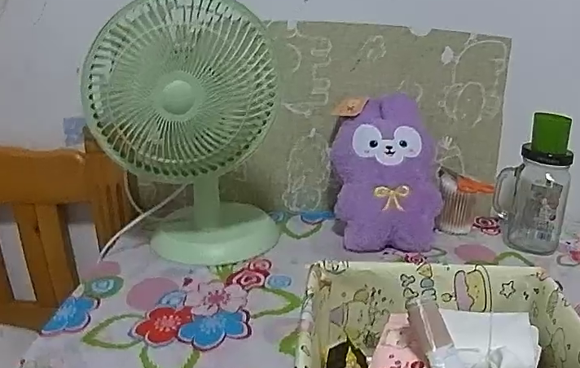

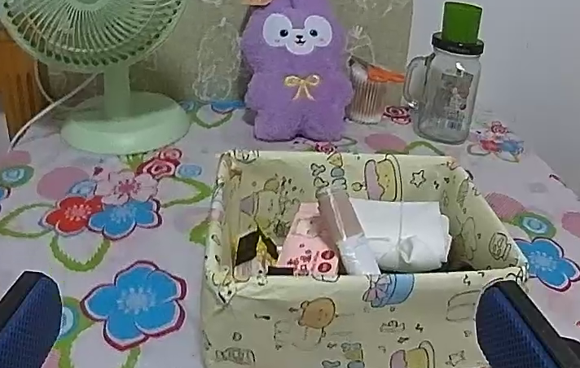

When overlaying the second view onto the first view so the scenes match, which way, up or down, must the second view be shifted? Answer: down
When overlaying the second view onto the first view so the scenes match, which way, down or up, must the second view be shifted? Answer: down
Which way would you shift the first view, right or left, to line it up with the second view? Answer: left
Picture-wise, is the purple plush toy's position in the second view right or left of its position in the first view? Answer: left
